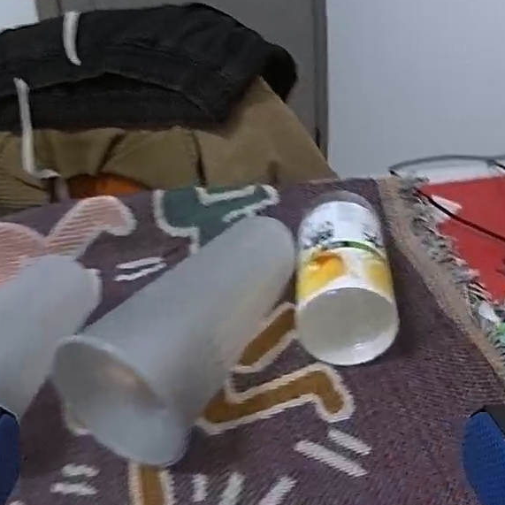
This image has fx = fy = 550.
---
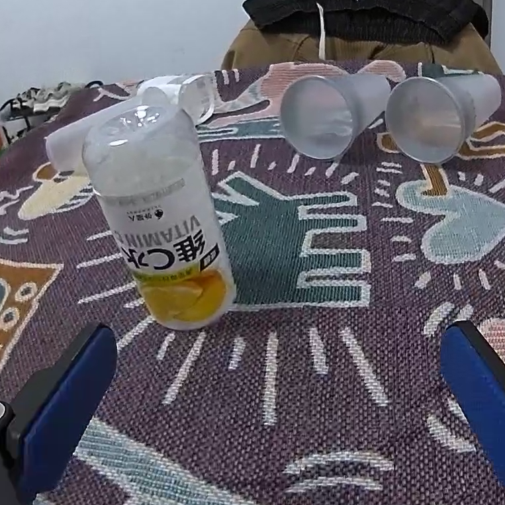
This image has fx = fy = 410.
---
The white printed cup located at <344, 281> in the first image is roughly 6.0 cm across.
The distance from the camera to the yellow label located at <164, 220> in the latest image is 19.8 cm.
